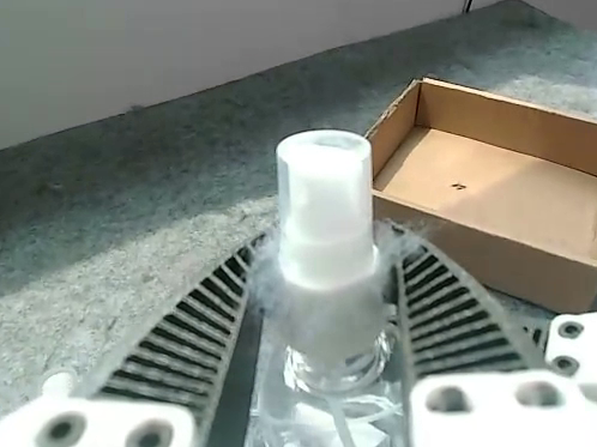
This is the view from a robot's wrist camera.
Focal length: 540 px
For the white cap seen at [323, 164] to reach the box seen at [512, 185], which depth direction relative to the camera is needed: farther or closer?
=> farther
Imagine someone sliding the white cap seen at [323, 164] over to the box seen at [512, 185]. Right or left, in the image?
=> right
Would a finger opening of 4 centimeters be wide enough for the white cap seen at [323, 164]?
=> Yep.
